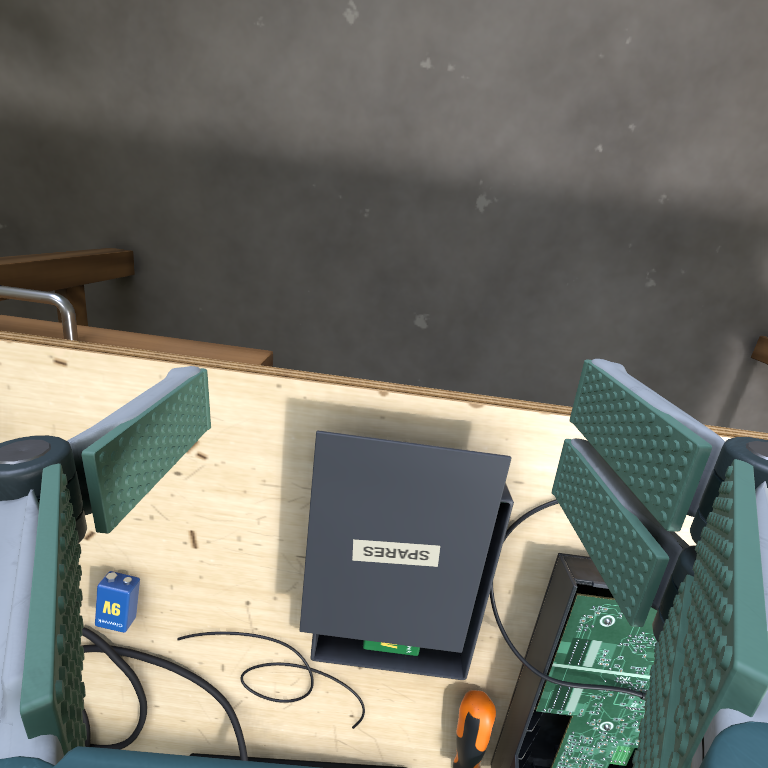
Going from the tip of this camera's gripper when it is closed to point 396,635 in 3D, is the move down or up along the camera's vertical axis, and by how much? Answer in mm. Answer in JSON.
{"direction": "down", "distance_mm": 174}

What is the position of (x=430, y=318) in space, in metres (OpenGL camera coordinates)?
(0.109, 0.153, -1.050)

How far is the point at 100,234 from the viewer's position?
39.92 inches

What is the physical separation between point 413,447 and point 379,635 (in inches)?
6.33

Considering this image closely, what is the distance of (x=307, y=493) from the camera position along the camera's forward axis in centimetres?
33.3

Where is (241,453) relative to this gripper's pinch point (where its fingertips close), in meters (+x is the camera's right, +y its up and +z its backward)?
(-0.104, -0.035, -0.148)

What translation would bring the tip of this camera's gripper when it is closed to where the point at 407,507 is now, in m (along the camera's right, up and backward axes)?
(0.014, -0.067, -0.123)

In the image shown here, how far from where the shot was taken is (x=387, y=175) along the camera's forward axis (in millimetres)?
950

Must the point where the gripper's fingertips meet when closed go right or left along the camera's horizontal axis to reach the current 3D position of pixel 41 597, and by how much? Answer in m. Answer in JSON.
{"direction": "left", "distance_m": 0.058}

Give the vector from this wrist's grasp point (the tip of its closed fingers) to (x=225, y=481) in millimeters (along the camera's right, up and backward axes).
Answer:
(-119, -57, -157)

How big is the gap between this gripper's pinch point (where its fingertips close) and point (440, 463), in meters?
0.12

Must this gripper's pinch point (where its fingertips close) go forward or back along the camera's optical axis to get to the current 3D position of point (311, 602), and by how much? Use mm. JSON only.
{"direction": "forward", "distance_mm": 154}

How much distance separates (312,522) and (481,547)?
0.12 meters

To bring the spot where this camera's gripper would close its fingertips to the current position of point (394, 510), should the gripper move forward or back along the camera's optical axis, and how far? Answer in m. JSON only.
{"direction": "forward", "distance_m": 0.124}

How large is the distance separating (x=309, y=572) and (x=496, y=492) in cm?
14.5

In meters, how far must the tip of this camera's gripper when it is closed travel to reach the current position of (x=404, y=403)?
0.13

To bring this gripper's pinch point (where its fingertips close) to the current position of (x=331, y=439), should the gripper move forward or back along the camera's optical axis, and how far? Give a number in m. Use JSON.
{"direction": "forward", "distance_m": 0.108}

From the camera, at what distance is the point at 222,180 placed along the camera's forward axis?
0.97m

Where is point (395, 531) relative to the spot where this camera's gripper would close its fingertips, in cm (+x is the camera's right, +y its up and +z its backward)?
(0.7, -8.6, -13.0)

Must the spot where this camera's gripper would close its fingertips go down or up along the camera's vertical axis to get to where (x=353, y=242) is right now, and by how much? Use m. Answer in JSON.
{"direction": "up", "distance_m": 0.330}
